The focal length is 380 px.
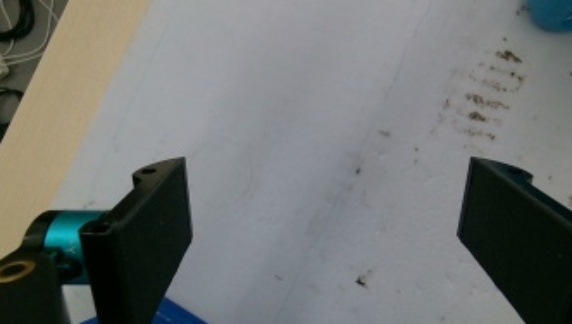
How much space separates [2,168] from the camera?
0.344 metres

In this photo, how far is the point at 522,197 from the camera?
0.271 ft

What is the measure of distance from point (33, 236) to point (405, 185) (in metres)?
0.221

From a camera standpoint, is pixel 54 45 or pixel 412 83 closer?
pixel 412 83

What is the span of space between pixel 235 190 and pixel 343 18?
0.486 ft

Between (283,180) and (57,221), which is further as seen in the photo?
(283,180)

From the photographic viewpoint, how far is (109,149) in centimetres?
30.1

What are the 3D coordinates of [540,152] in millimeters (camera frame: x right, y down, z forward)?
(165, -6, 238)

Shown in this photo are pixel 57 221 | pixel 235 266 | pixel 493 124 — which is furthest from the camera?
pixel 235 266

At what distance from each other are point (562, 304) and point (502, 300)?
7.67 inches

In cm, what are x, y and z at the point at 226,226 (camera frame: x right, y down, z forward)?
(-4.4, 4.8, 27.5)

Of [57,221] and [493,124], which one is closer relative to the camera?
[57,221]

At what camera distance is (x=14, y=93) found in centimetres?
117.1

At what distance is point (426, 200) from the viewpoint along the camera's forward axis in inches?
9.81

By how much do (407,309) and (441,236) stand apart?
0.054 meters

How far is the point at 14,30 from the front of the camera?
1.185m

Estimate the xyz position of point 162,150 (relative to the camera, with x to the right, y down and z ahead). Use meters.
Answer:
(-0.095, -0.009, 0.292)

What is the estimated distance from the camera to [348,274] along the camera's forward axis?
0.254 m

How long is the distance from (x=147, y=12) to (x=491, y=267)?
0.306 m

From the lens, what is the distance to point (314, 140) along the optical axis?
0.268m

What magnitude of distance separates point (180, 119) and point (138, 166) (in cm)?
4.9

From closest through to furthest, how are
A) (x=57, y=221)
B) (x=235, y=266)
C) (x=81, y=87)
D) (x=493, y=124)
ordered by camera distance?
(x=57, y=221) < (x=493, y=124) < (x=235, y=266) < (x=81, y=87)

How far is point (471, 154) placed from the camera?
246 mm
